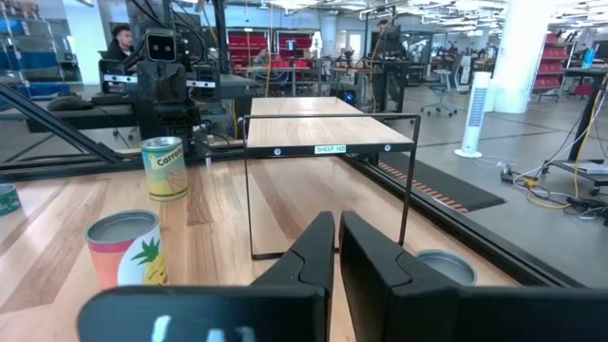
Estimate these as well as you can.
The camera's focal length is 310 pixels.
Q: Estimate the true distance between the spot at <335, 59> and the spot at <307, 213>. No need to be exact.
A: 13 feet.
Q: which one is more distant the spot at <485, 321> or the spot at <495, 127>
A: The spot at <495, 127>.
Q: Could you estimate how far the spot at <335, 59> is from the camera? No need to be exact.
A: 13 feet.
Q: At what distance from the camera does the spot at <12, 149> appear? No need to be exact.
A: 10 feet.
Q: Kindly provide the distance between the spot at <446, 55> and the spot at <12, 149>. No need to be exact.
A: 17 feet.
